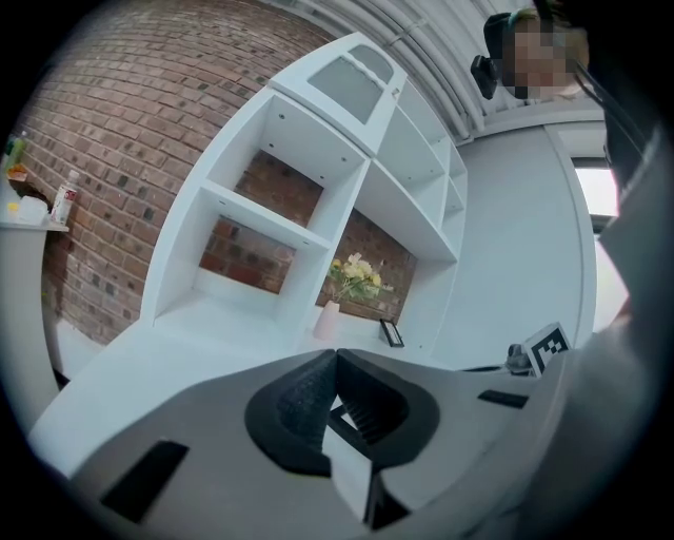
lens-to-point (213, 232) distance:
17.1 in
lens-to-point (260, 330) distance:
13.4 in
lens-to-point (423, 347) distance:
26.8 in
